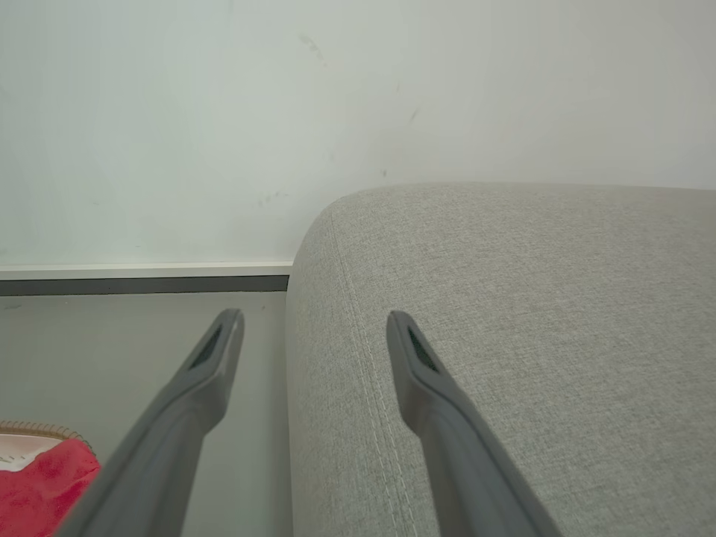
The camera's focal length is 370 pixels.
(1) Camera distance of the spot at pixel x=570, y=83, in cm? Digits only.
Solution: 60.3
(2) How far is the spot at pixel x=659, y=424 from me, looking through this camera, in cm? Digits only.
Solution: 17.3
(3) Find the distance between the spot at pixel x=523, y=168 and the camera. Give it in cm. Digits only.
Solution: 67.8
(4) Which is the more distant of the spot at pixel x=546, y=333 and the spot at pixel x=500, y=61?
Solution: spot at pixel x=500, y=61
